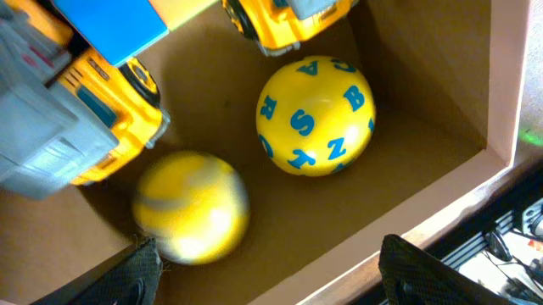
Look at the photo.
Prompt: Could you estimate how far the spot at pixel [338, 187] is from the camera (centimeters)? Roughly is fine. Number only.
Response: 15

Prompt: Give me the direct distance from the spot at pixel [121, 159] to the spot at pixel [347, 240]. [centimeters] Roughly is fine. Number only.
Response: 11

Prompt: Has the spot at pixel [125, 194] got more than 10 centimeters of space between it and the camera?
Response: yes

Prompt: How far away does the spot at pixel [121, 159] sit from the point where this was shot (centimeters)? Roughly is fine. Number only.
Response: 12

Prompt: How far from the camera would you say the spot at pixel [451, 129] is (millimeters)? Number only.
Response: 140

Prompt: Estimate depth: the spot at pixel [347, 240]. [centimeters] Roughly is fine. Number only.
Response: 13

